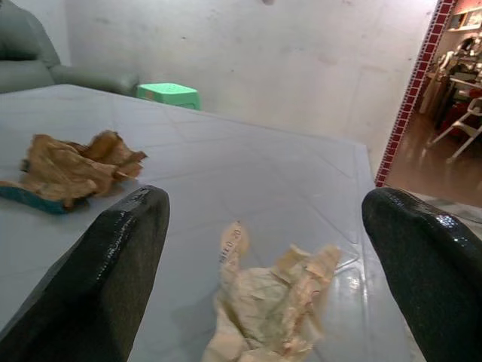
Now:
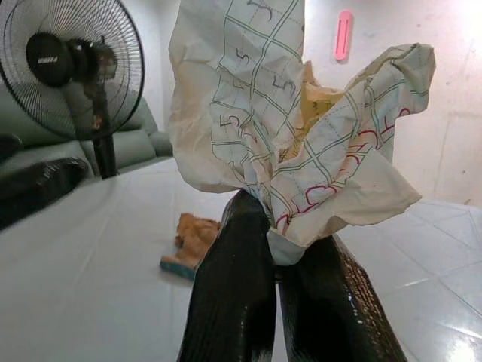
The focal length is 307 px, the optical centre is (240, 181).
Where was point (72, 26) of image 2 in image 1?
out of view
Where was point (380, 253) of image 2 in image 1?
[260, 179]
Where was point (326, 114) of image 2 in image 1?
moved
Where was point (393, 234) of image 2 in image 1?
[279, 163]
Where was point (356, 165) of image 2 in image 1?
moved
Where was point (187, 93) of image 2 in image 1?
moved
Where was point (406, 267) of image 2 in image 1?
[281, 191]
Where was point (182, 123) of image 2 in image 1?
moved
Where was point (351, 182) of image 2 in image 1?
moved
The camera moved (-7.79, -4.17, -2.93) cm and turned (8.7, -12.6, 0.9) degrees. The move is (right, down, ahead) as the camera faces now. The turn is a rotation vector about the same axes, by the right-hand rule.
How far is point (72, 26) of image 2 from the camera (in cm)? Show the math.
Match in image 1: out of view, so can't triangulate
Depth by eye ≈ 76.0 cm
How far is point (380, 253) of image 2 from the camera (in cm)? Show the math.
Match in image 1: (260, 179)
Lens distortion: small
With the camera's turn undone = (260, 179) rotated by (-8.7, 12.6, -0.9) degrees = (331, 226)
Disparity in x = 331 - 380 = -49 px
Pixels from centre = 331 - 240 = 91 px
Depth = (focal length * move right - pixels from centre * move ahead) / disparity = (307 * (-7.79) - 91 * (-2.93)) / (-49) = (-2391.53 - (-266.63)) / (-49) = -2124.9 / (-49) = 43.4 cm
